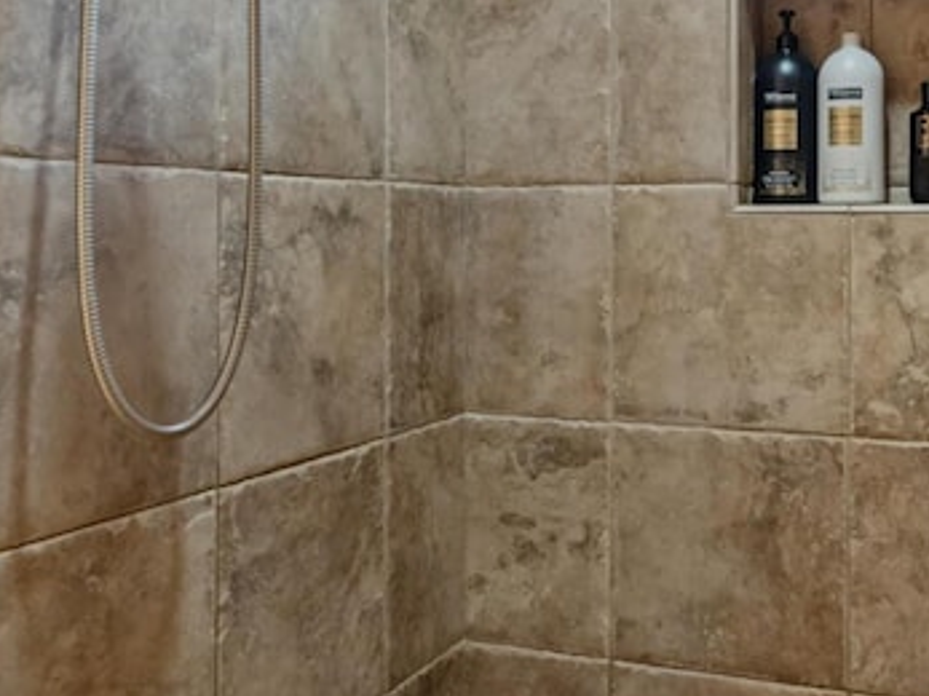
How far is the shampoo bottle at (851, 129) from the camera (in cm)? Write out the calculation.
Opposite edges: (850, 31), (850, 206)
Physical size ~ 23.2 cm
Size in the image = 206 - 31 = 175 px
Focal length ~ 1230 px
Distance = focal length * physical size / size in the image = 1230 * 23.2 / 175 = 163.1 cm
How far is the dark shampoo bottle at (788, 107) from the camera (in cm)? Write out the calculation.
Opposite edges: (784, 10), (783, 205)
Physical size ~ 26.4 cm
Size in the image = sqrt((784 - 783)**2 + (205 - 10)**2) = 195 px
Distance = focal length * physical size / size in the image = 1230 * 26.4 / 195 = 166.5 cm
